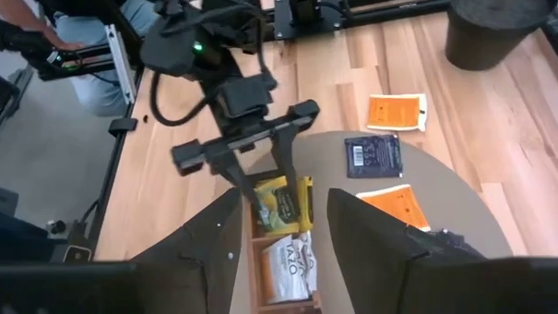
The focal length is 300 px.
In the frame, is the orange tea packet at column 397, row 110 right or left of the jaws? right
If I nudge the gripper to the left, will it move toward the dark blue tea packet at column 374, row 157? Return a boolean. false
